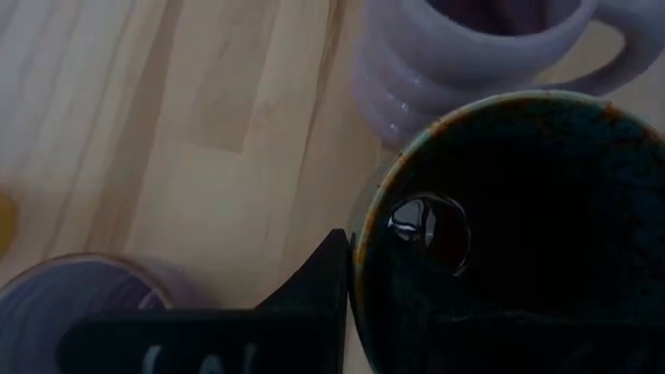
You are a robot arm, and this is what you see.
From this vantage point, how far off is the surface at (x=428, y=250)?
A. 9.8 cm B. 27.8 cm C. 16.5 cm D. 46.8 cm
C.
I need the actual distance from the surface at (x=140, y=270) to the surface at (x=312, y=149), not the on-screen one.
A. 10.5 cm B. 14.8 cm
B.
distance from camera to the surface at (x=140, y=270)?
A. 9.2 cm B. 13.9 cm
B.
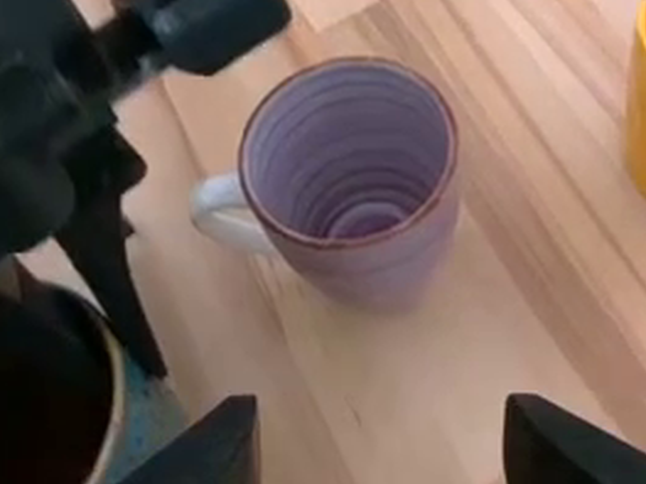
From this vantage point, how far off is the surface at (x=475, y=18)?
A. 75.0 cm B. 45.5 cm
B.
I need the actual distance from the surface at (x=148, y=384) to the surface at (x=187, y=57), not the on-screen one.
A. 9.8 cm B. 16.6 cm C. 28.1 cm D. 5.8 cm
A.
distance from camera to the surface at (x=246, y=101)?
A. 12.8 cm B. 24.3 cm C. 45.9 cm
C.
